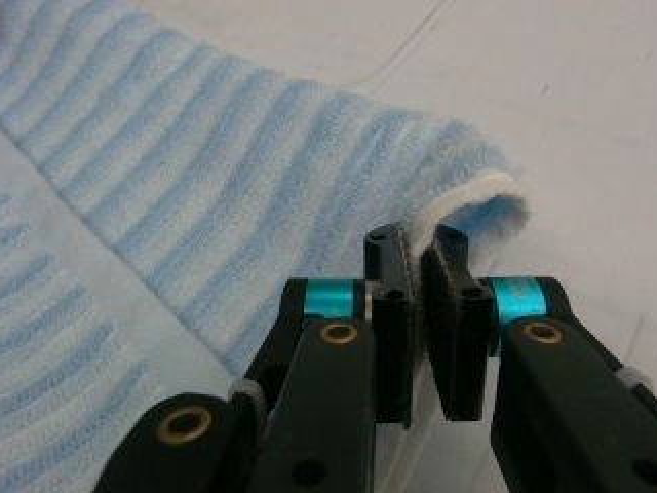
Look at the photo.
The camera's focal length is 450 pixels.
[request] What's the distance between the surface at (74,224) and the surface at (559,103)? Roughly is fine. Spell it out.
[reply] Seven inches.
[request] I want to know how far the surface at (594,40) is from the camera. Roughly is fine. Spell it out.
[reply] Six inches.
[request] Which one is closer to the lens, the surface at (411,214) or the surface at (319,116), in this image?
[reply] The surface at (411,214).
